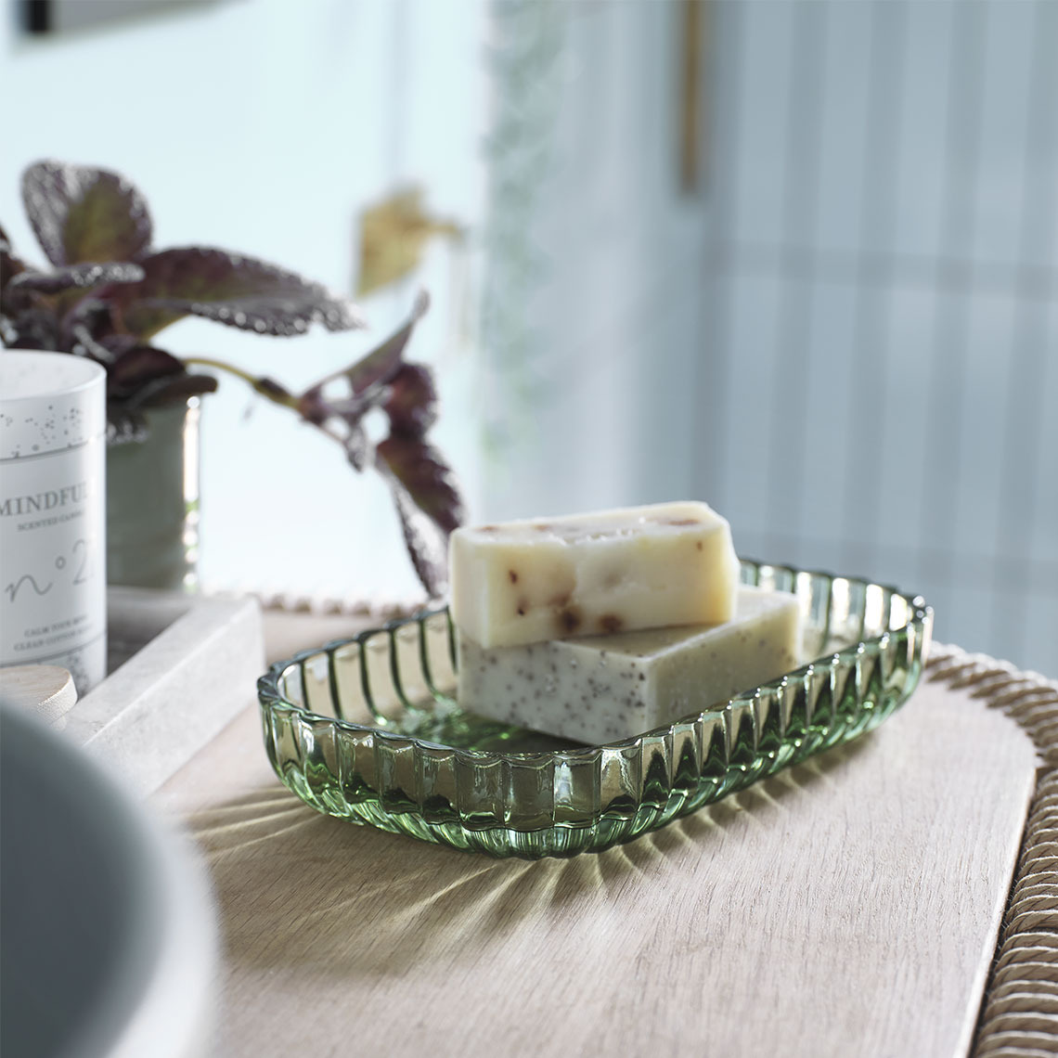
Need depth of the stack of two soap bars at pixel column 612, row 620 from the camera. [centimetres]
57.0 cm

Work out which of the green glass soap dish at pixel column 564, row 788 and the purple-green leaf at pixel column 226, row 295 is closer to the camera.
The green glass soap dish

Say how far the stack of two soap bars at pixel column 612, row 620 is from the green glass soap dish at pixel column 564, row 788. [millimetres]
67 mm

